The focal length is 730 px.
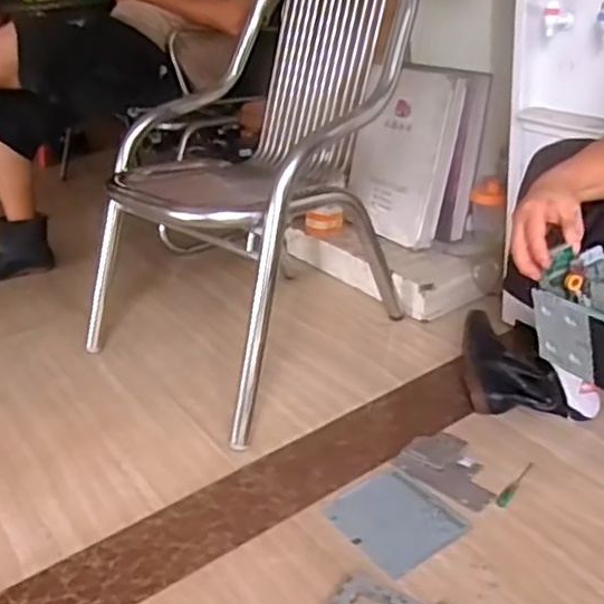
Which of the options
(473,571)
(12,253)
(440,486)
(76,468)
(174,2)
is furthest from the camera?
(12,253)

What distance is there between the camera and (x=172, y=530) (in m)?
1.13

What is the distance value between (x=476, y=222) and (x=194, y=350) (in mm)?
728

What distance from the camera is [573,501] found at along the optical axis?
1.12 metres

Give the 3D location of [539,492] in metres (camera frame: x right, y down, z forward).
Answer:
(0.360, 0.289, 1.137)

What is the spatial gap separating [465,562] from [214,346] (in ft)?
2.28

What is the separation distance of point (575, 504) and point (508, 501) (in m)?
0.10

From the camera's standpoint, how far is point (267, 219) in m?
1.18

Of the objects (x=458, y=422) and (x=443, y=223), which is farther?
(x=443, y=223)

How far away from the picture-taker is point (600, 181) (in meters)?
0.97

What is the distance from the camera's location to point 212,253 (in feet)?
6.61

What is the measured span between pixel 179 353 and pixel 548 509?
30.66 inches

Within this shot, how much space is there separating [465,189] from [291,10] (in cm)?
56.6

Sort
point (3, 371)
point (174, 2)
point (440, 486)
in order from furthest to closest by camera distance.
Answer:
1. point (174, 2)
2. point (3, 371)
3. point (440, 486)

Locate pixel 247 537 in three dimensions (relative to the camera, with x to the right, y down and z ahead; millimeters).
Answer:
(-82, 352, 1106)

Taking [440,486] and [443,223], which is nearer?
[440,486]

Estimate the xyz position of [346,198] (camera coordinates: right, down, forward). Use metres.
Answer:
(0.085, -0.198, 1.390)

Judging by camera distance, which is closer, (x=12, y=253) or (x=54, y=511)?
(x=54, y=511)

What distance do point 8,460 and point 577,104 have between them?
1.18 m

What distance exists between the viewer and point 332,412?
1.37 m

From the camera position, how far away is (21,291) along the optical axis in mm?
1931

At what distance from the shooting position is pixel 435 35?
1.61 meters

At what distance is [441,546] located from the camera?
3.467ft
